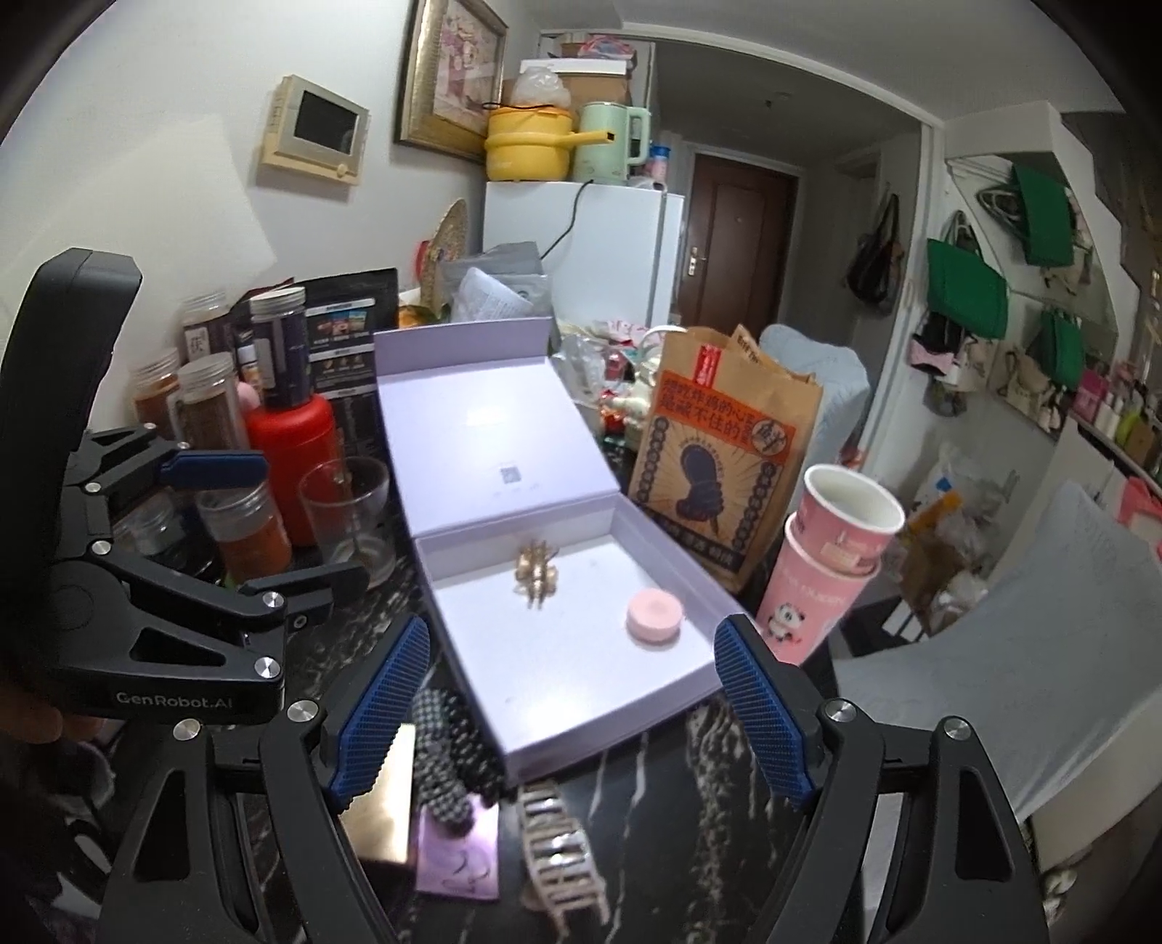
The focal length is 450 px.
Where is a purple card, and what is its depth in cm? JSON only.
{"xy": [461, 847], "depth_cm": 20.7}
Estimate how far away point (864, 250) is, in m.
1.646
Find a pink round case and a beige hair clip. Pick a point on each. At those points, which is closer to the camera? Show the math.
Pink round case: at (653, 616), depth ~ 38.1 cm
Beige hair clip: at (563, 850), depth ~ 18.5 cm
Depths: 18.5 < 38.1
Answer: beige hair clip
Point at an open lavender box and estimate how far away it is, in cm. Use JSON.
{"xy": [581, 734], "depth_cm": 26.2}
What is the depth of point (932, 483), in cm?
155.9
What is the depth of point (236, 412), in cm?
32.5
